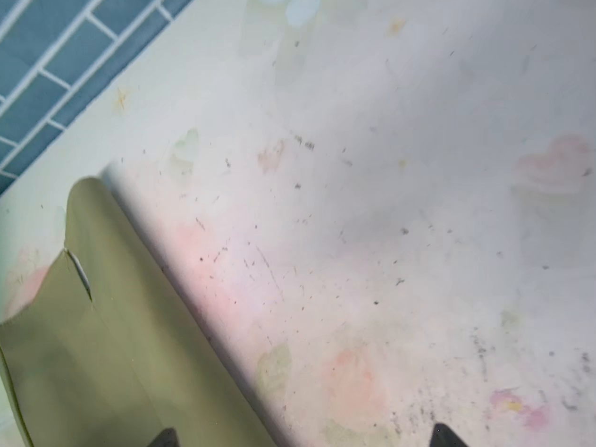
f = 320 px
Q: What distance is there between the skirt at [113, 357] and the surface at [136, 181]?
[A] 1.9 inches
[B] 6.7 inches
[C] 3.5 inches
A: [B]
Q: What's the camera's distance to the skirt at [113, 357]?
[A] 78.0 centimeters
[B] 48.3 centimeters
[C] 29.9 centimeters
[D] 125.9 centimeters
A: [C]
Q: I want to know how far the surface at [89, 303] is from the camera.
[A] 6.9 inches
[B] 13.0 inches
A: [B]
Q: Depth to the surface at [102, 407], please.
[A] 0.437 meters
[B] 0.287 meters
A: [B]
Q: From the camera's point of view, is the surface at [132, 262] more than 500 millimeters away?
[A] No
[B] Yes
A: [A]
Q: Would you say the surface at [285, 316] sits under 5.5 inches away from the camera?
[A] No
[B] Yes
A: [A]
